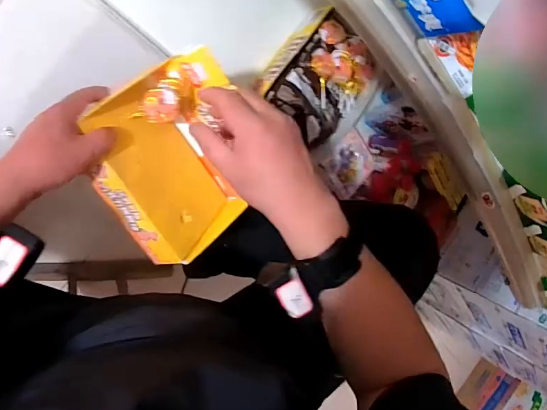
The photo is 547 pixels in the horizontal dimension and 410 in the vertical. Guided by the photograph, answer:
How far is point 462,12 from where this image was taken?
10.09 inches

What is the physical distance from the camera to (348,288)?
1.248 feet

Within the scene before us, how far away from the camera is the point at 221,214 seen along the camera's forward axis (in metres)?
0.522

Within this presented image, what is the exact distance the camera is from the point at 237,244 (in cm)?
68.7

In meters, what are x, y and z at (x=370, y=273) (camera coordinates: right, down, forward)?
(0.091, 0.063, 0.384)

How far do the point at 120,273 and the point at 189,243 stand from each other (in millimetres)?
429

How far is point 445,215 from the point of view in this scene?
85.3 centimetres

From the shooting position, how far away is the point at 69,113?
1.228ft

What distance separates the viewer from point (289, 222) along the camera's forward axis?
380mm

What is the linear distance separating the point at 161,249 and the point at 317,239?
7.31 inches

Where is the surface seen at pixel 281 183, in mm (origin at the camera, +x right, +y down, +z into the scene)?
(7, -19, 371)

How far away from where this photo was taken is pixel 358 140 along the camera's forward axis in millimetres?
736

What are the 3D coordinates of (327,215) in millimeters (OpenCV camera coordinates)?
(49, 10, 380)

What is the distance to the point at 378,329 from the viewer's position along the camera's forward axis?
384 millimetres
